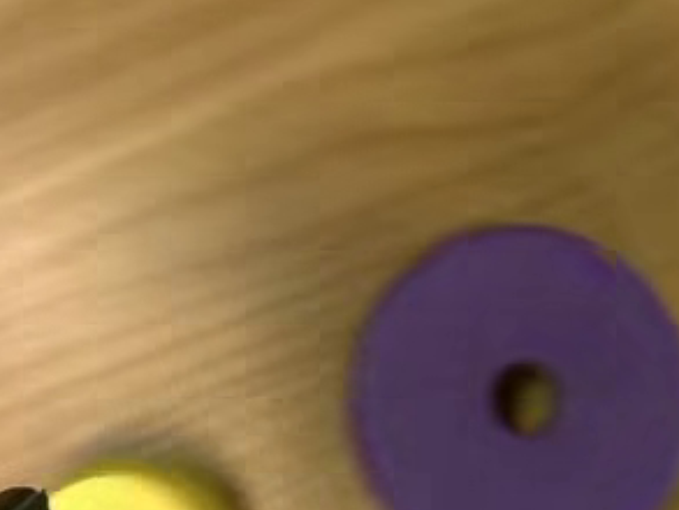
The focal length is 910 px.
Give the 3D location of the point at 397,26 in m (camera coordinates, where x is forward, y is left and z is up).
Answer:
(0.228, -0.015, 0.058)

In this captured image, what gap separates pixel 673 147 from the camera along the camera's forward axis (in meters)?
0.218

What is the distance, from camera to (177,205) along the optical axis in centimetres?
22.5

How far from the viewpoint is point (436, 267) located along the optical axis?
199mm

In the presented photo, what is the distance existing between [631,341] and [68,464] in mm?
129

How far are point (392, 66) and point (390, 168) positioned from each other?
26 mm

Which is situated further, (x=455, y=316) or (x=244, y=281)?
(x=244, y=281)

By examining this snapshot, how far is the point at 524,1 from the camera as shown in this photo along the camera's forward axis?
0.744ft

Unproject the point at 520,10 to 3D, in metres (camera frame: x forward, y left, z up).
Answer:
(0.226, -0.046, 0.063)

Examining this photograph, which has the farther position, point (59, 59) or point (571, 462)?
point (59, 59)

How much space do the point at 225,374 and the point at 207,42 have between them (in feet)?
0.268

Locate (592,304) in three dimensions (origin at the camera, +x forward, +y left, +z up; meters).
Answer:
(0.194, -0.055, -0.011)

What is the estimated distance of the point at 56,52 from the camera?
23.3cm

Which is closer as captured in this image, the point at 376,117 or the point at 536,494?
the point at 536,494

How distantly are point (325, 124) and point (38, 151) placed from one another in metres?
0.069

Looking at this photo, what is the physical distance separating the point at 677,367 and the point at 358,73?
10.5cm

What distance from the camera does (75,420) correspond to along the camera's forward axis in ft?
0.716

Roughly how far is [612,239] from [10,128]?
0.487 ft

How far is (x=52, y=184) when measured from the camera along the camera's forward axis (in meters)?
0.228

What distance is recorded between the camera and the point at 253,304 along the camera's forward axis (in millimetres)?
219

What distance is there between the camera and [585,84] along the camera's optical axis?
0.729 feet
